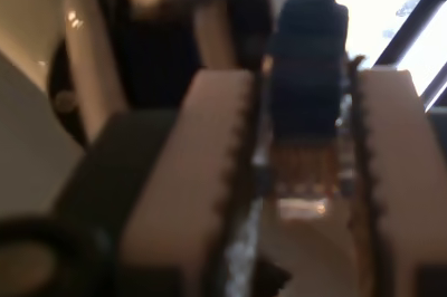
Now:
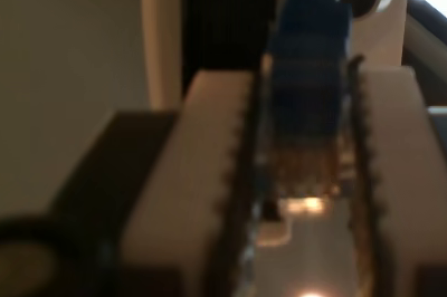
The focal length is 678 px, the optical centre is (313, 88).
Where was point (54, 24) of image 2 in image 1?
out of view
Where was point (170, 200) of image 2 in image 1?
on the gripper
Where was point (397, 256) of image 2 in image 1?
on the gripper
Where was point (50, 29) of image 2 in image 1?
out of view
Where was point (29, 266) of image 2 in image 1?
on the gripper
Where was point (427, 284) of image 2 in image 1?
on the gripper
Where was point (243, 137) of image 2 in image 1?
on the gripper
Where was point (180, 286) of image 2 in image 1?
on the gripper
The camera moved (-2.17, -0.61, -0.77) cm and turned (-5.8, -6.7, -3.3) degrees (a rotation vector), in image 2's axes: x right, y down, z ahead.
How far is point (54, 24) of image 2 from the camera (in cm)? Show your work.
Same point in image 1: out of view, so can't triangulate
Depth by eye ≈ 186.1 cm
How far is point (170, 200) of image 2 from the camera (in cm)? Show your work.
Same point in image 1: it moves with the camera, so can't triangulate
Depth by eye ≈ 8.2 cm
